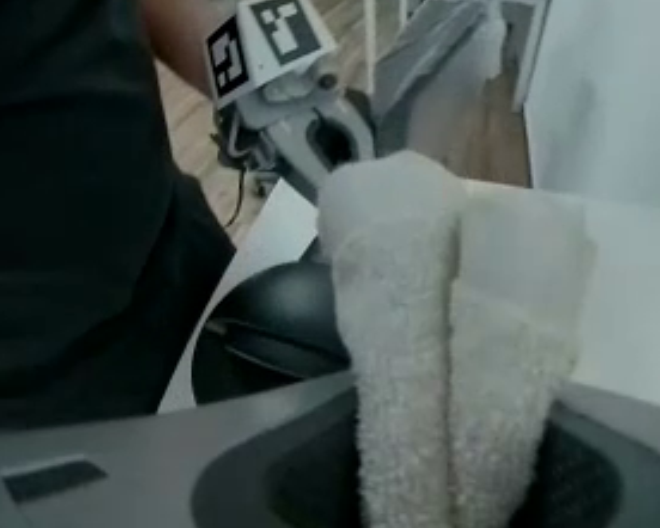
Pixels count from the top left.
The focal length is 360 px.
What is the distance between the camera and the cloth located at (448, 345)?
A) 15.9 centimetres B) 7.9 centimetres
B)
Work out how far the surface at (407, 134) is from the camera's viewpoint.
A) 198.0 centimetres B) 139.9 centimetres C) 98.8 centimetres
C)
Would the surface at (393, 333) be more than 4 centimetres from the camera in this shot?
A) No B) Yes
B)
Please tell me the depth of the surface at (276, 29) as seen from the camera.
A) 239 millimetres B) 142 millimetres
A)
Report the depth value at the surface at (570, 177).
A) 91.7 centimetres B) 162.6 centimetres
A)
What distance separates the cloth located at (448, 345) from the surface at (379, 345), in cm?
1.5 centimetres
